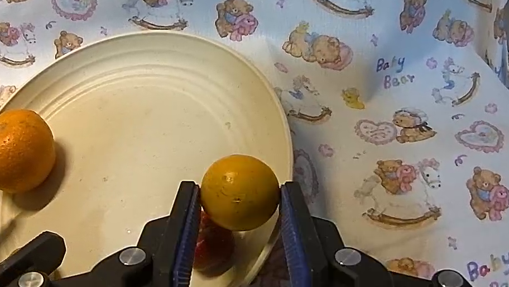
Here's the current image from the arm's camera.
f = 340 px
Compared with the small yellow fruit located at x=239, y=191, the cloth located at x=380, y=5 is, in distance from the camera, farther.
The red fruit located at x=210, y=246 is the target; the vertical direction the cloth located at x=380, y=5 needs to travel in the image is down.
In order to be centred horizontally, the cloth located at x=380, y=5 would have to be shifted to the left.
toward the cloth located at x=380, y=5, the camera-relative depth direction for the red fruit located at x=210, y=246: farther
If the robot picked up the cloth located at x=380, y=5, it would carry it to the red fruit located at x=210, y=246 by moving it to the left in the frame.
